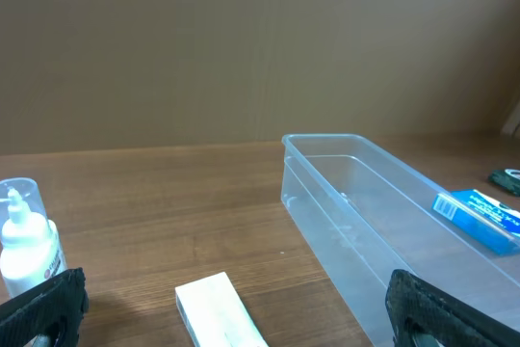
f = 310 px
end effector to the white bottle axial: 0.092 meters
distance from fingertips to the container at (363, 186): 0.409 meters
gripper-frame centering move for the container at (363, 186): right: 0.184 meters, down: 0.146 meters
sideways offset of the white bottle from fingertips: left: 0.139 meters
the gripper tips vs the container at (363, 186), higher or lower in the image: lower
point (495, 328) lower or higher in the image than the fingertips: lower
